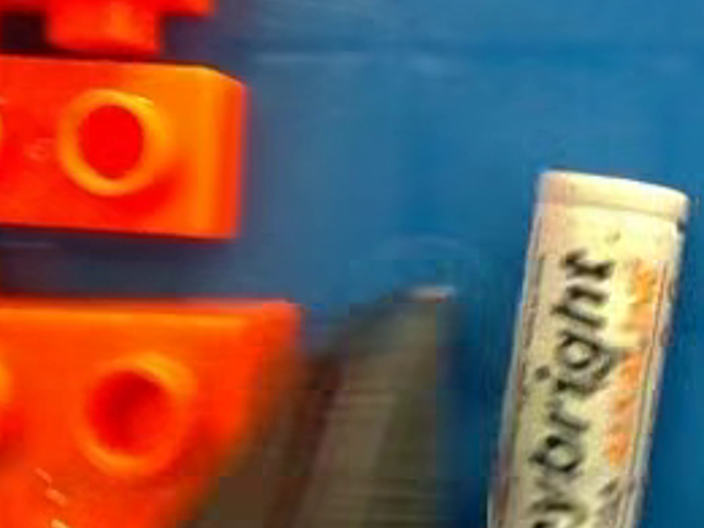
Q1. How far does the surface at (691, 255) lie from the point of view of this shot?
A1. Approximately 111 mm.

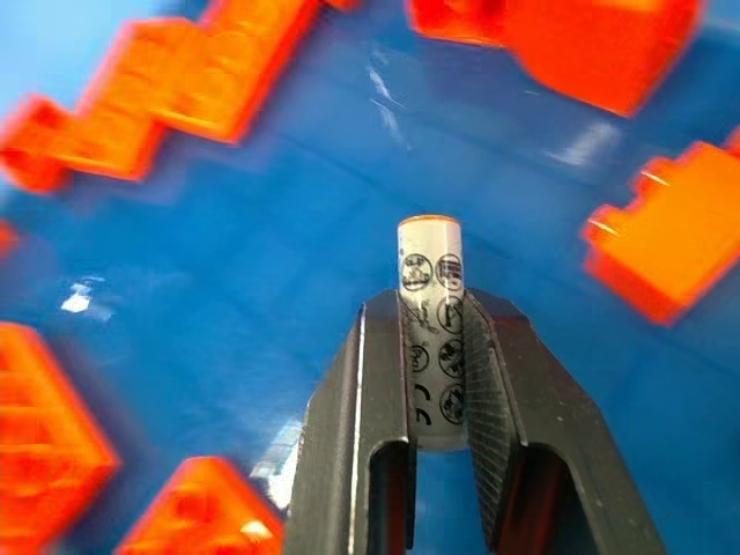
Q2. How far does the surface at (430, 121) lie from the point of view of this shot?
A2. Approximately 133 mm.

